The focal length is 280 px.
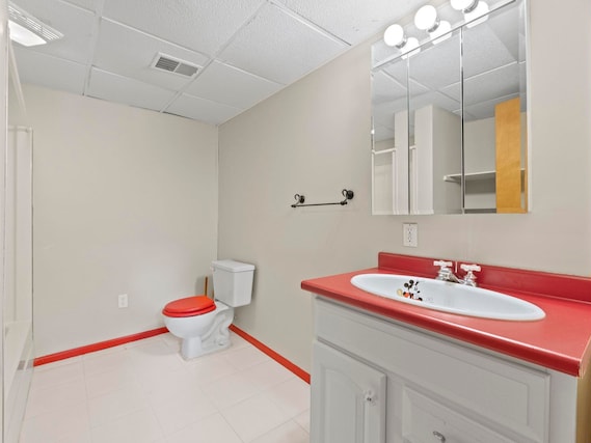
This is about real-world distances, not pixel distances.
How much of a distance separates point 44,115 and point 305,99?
79.5 inches

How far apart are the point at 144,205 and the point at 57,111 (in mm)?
963

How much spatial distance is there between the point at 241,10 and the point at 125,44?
765mm

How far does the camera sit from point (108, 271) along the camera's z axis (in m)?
2.36

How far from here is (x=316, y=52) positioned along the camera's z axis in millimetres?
1719

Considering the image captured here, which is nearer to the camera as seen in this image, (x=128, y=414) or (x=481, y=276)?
(x=481, y=276)

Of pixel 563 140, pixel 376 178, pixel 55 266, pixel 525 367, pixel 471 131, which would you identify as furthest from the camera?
pixel 55 266

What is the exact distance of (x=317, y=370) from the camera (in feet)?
3.85

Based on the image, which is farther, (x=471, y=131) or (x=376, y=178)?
(x=376, y=178)

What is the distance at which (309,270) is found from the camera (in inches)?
77.8

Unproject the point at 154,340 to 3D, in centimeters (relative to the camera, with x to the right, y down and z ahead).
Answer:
(-129, 109, 249)

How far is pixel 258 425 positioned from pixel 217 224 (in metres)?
1.96

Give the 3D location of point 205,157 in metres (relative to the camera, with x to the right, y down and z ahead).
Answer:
(-0.97, -0.68, 2.93)

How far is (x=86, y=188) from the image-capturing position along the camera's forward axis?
89.0 inches

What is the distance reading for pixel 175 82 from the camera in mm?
2052

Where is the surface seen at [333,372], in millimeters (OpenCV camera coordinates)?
(148, 596, 1102)

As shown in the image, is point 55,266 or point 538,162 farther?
point 55,266

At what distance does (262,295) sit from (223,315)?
408 millimetres

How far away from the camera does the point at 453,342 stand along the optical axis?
0.77m

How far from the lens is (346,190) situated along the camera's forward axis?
5.64 ft

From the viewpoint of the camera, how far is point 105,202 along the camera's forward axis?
2.35m

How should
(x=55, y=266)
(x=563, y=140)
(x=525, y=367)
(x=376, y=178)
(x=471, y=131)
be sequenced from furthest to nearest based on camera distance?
(x=55, y=266), (x=376, y=178), (x=471, y=131), (x=563, y=140), (x=525, y=367)

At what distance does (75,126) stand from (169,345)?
2009 mm
